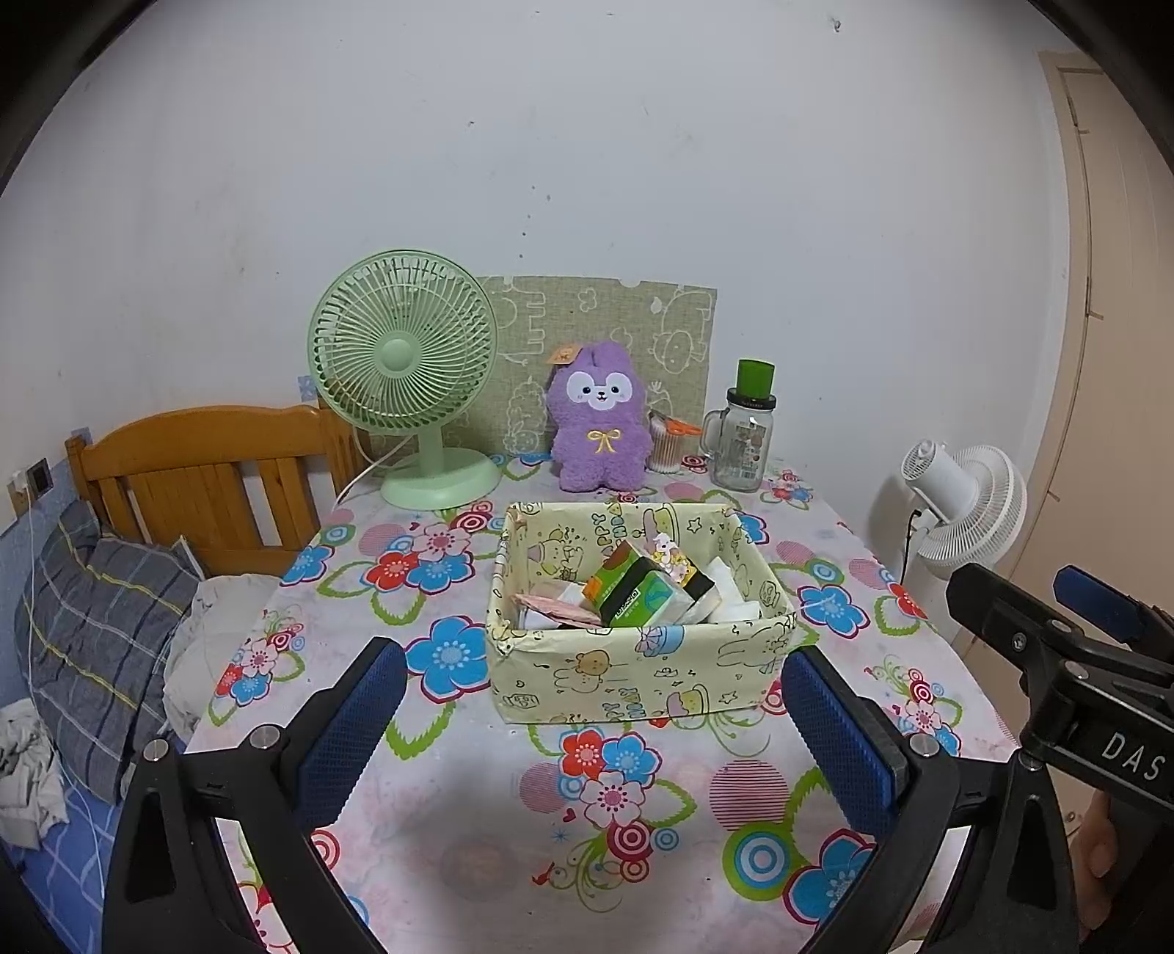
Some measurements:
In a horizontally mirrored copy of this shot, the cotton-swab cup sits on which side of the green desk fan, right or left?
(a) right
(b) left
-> b
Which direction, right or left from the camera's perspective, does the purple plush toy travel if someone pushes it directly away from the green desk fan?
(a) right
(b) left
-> a
